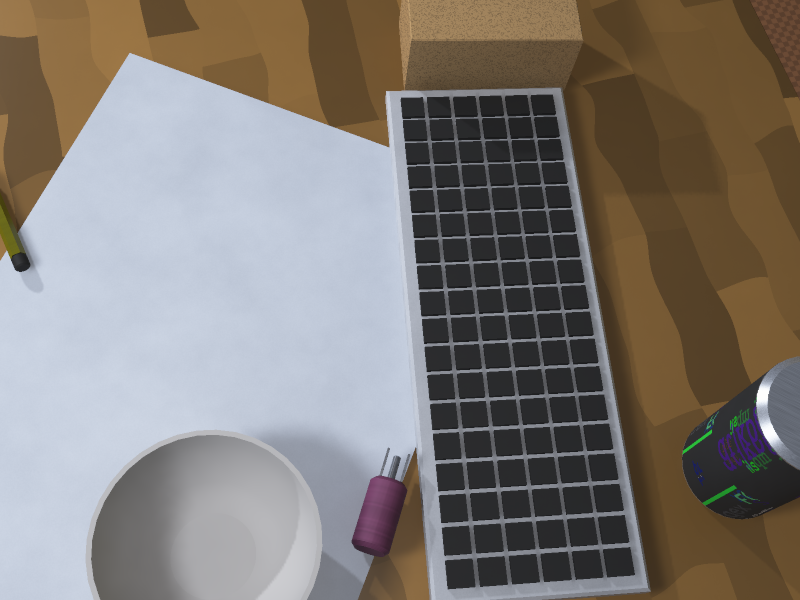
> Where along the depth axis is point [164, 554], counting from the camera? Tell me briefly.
55.9 cm, roughly.
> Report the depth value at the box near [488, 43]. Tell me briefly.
Looks like 66.3 cm.
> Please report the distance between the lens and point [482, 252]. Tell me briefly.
It's roughly 64.3 cm from the lens.
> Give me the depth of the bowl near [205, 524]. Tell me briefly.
The bowl near [205, 524] sits about 56.8 cm away.
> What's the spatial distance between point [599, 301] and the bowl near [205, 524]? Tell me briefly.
Around 28.9 cm.
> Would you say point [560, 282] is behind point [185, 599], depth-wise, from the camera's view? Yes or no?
Yes
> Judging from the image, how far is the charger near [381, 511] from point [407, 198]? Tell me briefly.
21.8 cm or so.
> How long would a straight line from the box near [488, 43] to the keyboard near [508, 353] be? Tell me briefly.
Looks like 21.7 cm.
